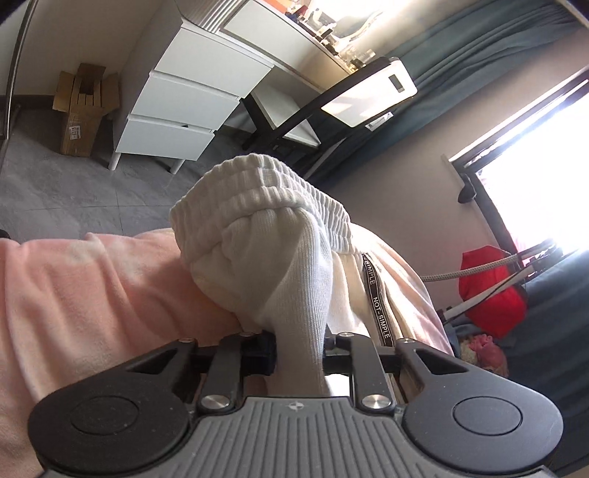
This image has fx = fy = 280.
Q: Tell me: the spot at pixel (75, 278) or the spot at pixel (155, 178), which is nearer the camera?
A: It's the spot at pixel (75, 278).
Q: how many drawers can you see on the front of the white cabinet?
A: three
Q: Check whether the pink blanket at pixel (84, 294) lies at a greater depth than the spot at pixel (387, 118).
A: No.
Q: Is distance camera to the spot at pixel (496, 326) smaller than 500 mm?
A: No.
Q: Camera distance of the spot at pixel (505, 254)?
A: The depth is 904 mm.
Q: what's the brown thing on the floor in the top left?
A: an open cardboard box
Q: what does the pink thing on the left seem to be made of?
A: soft, fuzzy fabric
